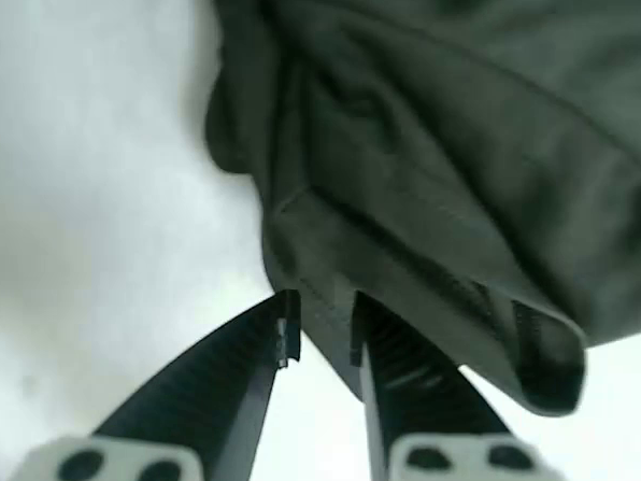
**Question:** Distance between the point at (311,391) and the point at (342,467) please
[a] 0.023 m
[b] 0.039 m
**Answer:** [b] 0.039 m

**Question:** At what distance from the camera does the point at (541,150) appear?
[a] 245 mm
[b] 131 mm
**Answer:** [b] 131 mm

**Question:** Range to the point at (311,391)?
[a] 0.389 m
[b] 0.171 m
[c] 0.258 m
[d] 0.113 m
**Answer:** [b] 0.171 m

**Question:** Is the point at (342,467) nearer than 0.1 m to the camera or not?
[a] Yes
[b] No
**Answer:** [b] No

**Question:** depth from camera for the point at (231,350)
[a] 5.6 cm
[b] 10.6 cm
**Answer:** [b] 10.6 cm

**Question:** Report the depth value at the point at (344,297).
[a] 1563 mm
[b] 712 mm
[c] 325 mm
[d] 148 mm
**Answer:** [d] 148 mm

